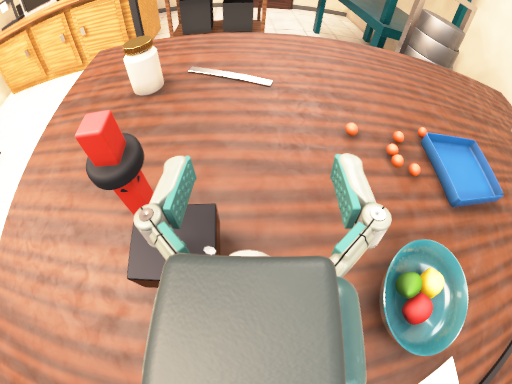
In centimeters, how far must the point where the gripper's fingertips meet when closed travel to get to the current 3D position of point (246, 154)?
30.5

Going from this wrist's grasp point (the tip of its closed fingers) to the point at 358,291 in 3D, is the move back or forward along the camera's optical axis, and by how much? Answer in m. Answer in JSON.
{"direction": "forward", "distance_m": 0.185}

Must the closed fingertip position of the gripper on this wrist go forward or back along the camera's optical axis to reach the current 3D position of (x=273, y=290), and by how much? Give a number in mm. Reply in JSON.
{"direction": "back", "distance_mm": 83}

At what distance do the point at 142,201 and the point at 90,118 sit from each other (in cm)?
7.0

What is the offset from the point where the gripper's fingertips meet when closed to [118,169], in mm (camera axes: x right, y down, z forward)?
(-78, 1, -3)

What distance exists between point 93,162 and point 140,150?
29 mm

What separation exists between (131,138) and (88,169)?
3.2 cm

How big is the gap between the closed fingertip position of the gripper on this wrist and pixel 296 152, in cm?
32.1

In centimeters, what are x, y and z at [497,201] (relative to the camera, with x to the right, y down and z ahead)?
(62.6, 2.5, 40.2)

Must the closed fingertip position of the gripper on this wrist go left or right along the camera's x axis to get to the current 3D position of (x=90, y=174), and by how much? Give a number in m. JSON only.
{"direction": "left", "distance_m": 0.097}

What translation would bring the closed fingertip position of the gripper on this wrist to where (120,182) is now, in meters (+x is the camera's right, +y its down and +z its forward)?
(-0.078, 0.008, 0.000)

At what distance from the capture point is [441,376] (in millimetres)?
219

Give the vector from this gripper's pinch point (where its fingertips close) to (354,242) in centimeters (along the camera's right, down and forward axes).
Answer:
(3.1, 3.1, -4.1)

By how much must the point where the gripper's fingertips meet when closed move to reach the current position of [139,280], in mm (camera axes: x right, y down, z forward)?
(-127, 108, 105)

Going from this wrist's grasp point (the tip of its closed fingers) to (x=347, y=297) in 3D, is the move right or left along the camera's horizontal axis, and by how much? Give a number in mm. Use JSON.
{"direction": "right", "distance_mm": 20}

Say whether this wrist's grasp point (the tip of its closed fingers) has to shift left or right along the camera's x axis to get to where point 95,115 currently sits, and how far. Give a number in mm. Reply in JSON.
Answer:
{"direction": "left", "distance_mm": 87}

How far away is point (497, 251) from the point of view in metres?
0.33

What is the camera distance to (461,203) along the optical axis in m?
0.37

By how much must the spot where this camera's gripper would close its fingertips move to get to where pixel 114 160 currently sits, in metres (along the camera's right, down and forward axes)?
(-0.080, -0.003, -0.005)

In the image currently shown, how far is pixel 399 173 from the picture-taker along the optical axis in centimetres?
41.9
